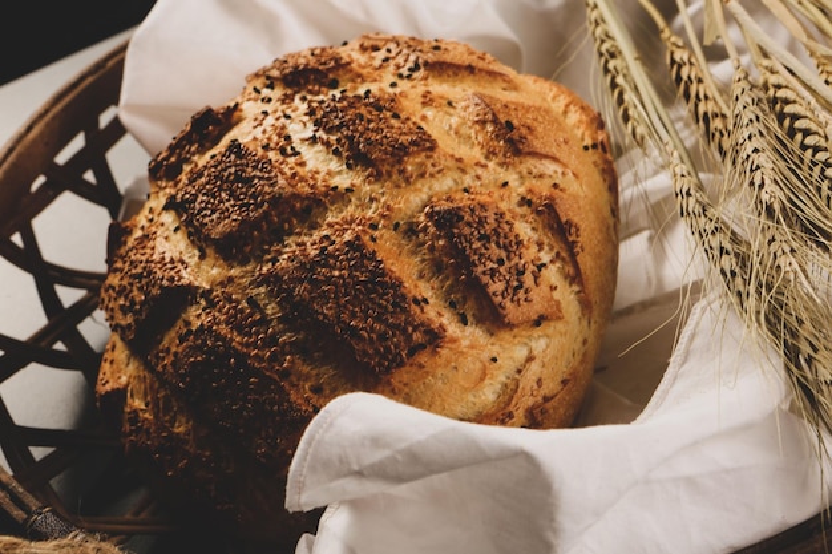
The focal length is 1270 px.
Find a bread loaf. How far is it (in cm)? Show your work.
Pixel: (356, 262)
Endpoints: (97, 393), (604, 138)
Size in the image = sqrt((604 - 97)^2 + (393 - 138)^2) = 568 px
True size ≈ 22.0 cm
Depth = focal length * true size / size in the image = 1270 * 22.0 / 568 = 49.2 cm
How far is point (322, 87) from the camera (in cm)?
53.4
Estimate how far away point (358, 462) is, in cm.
44.2
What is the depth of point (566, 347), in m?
0.50
